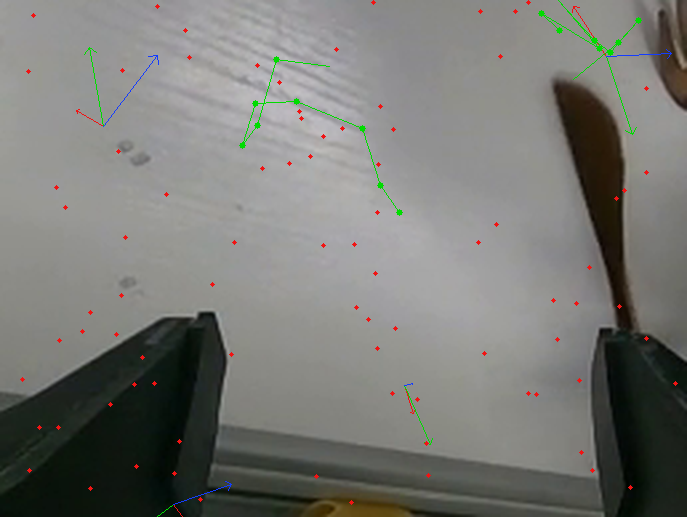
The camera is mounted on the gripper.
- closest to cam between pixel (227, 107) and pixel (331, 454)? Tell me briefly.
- That's pixel (227, 107).
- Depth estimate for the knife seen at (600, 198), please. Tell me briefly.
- About 30.9 cm from the camera.
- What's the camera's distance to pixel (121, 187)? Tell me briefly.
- 26.2 cm or so.
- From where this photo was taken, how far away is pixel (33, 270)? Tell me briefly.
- Roughly 27.1 cm from the viewpoint.
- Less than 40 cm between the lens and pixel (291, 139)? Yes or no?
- yes
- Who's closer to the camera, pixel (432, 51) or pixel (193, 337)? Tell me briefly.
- Pixel (193, 337), it seems.
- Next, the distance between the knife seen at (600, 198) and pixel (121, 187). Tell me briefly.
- Just about 13.9 cm.
